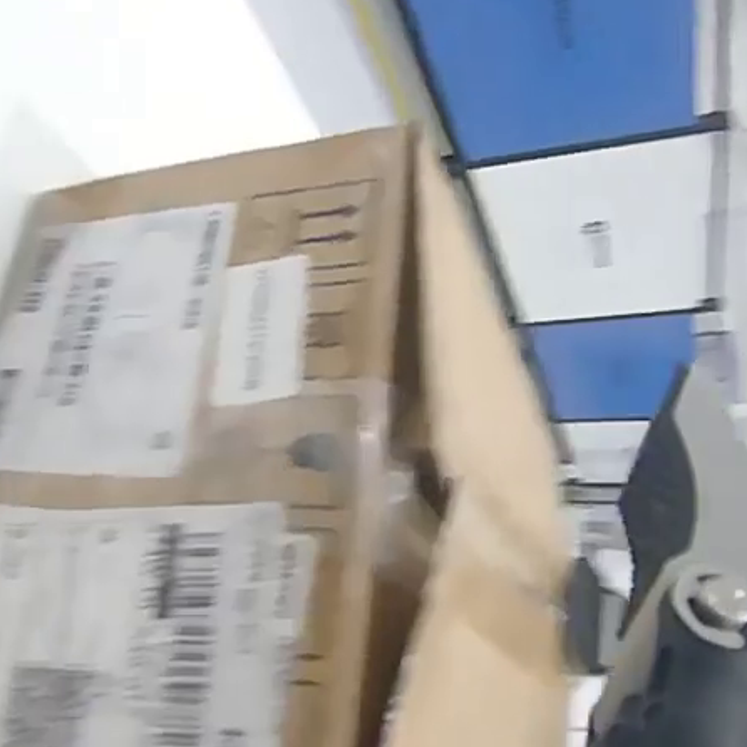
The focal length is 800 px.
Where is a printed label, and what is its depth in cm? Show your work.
Location: (263, 298)
Opposite edges: (256, 400), (266, 261)
Apparent size = sqrt((266 - 256)^2 + (400 - 261)^2) = 139 px
Real size ≈ 4.7 cm
Depth = focal length * real size / apparent size = 800 * 4.7 / 139 = 27.1 cm
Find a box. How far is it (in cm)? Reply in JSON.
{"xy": [248, 471], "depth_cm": 23.9}
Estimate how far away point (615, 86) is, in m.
2.923
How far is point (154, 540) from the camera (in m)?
0.243
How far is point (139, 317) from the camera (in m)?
0.278
